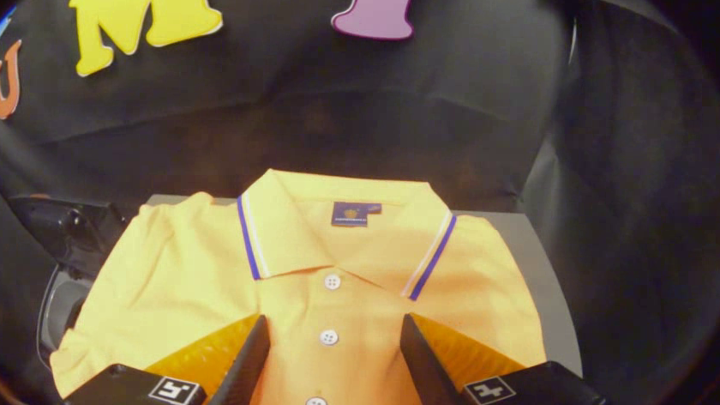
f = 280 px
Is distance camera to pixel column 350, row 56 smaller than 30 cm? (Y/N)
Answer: N.
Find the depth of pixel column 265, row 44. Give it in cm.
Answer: Roughly 37.6 cm from the viewpoint.
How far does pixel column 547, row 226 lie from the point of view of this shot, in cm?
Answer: Its depth is about 48.2 cm.
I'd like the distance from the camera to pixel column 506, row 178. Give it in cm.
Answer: Maybe 54.5 cm.
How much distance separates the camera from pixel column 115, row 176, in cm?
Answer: 51.4 cm, roughly.
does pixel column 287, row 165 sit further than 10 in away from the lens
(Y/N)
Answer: Y.
